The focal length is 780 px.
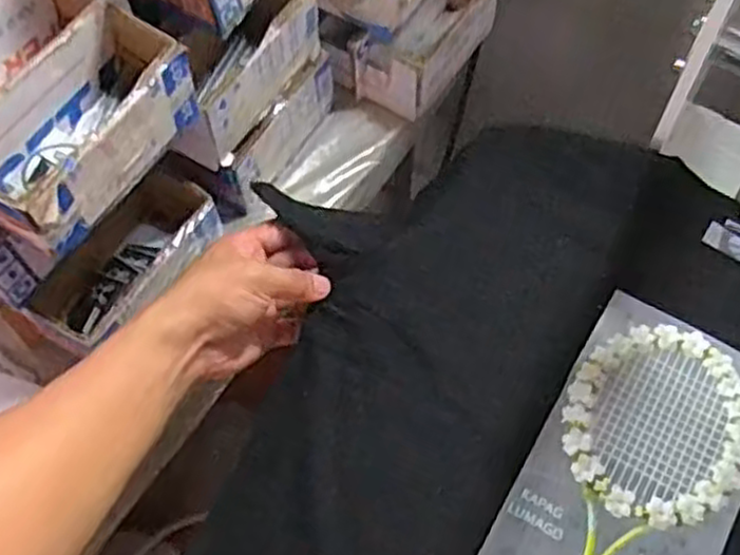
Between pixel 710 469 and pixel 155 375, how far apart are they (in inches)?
13.57

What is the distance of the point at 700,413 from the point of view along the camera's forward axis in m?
0.492

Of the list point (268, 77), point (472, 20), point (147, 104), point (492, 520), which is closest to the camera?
point (492, 520)

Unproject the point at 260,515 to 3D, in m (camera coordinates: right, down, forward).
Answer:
(-0.066, 0.144, 0.471)

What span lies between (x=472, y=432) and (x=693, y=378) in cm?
15.4

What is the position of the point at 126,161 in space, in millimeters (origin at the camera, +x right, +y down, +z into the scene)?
(-158, -75, 526)

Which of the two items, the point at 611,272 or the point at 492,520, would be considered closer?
the point at 492,520

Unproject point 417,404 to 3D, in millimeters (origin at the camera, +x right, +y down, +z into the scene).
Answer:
(31, 82, 499)

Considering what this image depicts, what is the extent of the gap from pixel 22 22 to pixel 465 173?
319mm

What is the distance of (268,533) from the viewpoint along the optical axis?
1.533 feet

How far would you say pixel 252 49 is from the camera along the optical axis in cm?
62.7

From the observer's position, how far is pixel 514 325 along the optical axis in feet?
1.694

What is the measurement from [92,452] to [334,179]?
40.3cm

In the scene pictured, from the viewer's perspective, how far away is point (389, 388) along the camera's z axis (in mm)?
504

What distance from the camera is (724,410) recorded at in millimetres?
491

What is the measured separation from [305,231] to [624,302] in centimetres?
22.6

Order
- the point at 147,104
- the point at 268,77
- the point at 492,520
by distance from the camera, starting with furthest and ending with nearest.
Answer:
the point at 268,77 → the point at 147,104 → the point at 492,520

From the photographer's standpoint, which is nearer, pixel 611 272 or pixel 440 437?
pixel 440 437

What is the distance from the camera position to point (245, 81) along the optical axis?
625 mm

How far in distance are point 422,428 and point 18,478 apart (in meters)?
0.231

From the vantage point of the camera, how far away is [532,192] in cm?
55.4

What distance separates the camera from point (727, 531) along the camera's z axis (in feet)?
1.488
